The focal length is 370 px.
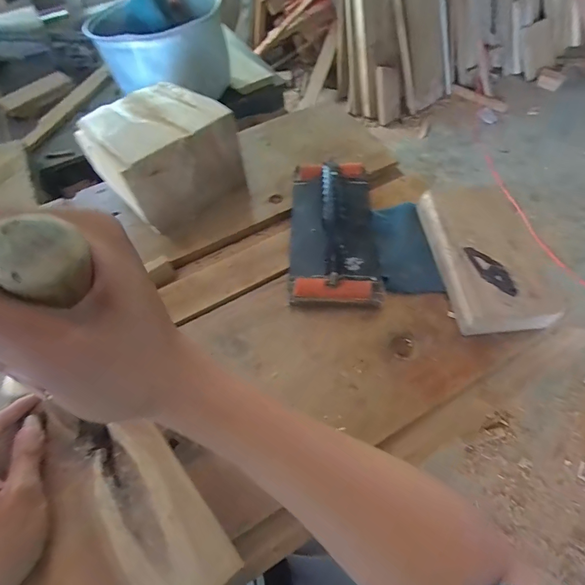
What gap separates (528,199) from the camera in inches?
68.26

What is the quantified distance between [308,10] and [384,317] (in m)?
2.53

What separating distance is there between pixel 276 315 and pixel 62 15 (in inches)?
43.14

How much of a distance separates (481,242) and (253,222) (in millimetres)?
267

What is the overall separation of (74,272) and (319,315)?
0.29m

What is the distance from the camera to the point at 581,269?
1596mm

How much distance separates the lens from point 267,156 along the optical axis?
0.55 meters

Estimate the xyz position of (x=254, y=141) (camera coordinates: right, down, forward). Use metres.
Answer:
(-0.058, -0.230, 0.559)

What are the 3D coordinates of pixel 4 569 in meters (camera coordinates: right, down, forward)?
(-0.198, 0.191, 0.253)

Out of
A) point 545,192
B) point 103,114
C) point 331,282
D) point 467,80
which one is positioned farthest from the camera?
point 467,80

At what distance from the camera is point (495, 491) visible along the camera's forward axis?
1063 mm

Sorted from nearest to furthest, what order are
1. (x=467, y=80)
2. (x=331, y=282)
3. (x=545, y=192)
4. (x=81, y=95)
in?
(x=331, y=282)
(x=81, y=95)
(x=545, y=192)
(x=467, y=80)

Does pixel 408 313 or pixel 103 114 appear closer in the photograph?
pixel 408 313

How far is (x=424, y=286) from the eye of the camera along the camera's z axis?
404 mm

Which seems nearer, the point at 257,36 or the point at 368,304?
the point at 368,304

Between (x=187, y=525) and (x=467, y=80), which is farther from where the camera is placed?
(x=467, y=80)

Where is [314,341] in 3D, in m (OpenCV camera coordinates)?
(0.022, 0.050, 0.377)

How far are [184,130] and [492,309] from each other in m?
0.39

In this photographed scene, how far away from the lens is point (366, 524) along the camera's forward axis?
11.84 inches

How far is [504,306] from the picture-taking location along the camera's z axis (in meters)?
0.35

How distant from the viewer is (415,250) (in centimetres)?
42.2

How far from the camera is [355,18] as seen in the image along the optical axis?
6.414ft

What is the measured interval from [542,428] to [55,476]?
4.399 ft
